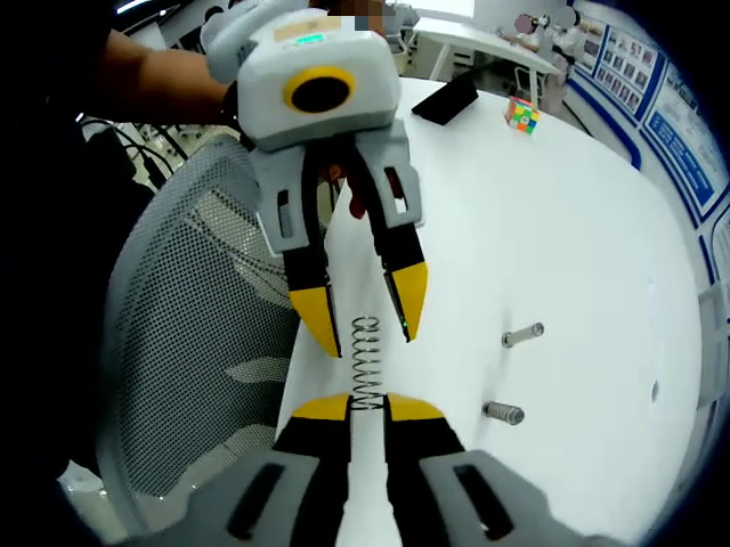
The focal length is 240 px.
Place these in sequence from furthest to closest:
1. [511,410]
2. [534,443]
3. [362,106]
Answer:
[534,443] → [511,410] → [362,106]

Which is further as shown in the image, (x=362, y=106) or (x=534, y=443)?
(x=534, y=443)

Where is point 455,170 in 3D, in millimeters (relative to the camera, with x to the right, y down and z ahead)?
(123, -159, 301)

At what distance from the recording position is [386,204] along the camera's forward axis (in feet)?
0.396

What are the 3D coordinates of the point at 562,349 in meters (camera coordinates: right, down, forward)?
(0.220, 0.076, 0.201)

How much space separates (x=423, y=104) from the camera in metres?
0.326

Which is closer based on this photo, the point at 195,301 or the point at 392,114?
the point at 392,114

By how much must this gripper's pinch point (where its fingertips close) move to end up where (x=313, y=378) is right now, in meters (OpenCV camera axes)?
(-0.057, 0.030, 0.086)

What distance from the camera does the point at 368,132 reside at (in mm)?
113

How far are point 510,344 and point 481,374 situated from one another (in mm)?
41

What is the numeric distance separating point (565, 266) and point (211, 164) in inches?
15.83

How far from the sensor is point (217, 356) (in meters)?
0.199

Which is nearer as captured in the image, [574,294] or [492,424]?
[492,424]

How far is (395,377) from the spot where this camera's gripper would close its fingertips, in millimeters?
89

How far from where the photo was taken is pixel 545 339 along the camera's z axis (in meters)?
0.208

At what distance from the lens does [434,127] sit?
0.346m

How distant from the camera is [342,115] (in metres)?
0.091

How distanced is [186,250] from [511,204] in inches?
14.75

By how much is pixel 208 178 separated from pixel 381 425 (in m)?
0.264

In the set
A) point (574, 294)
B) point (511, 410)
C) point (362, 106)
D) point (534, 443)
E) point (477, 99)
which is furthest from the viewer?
point (477, 99)

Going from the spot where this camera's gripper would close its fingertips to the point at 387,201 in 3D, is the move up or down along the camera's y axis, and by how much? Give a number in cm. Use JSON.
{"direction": "up", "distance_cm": 10.4}

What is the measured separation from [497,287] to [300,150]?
22.7cm

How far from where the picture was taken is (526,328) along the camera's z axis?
17.3 cm

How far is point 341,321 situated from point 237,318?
11.0 centimetres

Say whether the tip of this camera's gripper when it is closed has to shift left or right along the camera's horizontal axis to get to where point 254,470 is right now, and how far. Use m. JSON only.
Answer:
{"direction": "left", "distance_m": 0.034}

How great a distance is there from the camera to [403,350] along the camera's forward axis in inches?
8.56

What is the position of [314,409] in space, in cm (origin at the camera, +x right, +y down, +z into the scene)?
(-2.2, 5.1, 8.5)
